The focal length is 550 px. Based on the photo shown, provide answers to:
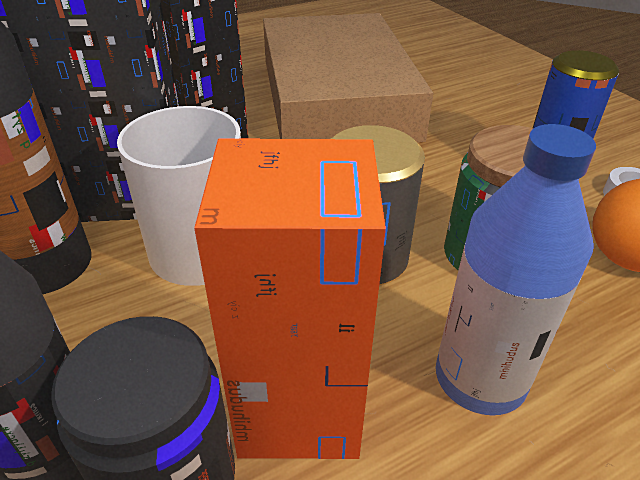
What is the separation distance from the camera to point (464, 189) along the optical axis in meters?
0.413

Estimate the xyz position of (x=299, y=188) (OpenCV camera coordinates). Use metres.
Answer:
(-0.009, -0.022, 0.233)

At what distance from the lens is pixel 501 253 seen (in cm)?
27.9

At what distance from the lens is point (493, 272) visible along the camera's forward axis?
0.287 m

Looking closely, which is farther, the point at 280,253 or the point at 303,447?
the point at 303,447

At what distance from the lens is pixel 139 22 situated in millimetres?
392

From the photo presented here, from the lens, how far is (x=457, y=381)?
354mm

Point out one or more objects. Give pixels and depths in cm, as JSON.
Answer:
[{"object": "jar", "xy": [143, 405], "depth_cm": 24.0}, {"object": "box", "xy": [293, 290], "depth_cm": 23.7}, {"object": "bottle", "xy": [518, 275], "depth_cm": 27.8}]

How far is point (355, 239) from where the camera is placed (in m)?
0.218

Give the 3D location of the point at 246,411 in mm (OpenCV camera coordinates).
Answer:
(-40, 94, 300)

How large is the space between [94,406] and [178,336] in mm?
49

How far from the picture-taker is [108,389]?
0.808 feet

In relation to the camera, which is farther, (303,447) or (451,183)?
(451,183)

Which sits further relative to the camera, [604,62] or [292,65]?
[292,65]

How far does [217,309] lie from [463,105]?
53.0 cm

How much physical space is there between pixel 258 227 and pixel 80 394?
11.5 cm

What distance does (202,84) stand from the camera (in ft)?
1.714

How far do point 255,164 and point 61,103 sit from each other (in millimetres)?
260
